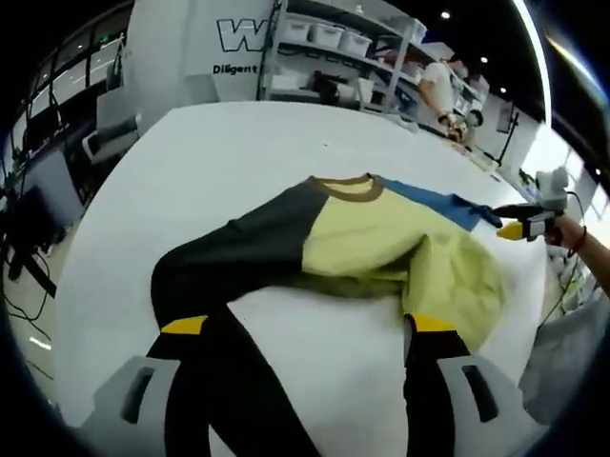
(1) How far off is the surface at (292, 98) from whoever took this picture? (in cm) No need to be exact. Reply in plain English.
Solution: Judging by eye, the surface at (292, 98) is 186 cm from the camera.
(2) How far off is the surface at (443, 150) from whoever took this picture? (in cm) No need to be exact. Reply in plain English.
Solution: Judging by eye, the surface at (443, 150) is 83 cm from the camera.
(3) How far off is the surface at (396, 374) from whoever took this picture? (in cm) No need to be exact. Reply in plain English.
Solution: Judging by eye, the surface at (396, 374) is 12 cm from the camera.
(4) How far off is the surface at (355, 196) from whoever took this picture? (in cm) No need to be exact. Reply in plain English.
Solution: Judging by eye, the surface at (355, 196) is 30 cm from the camera.
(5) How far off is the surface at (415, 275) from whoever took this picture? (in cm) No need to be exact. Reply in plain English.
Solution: Judging by eye, the surface at (415, 275) is 15 cm from the camera.
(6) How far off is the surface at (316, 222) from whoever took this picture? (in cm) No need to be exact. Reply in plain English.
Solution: Judging by eye, the surface at (316, 222) is 24 cm from the camera.
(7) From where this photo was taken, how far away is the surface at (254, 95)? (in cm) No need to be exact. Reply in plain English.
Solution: Looking through the camera, the surface at (254, 95) is about 202 cm away.
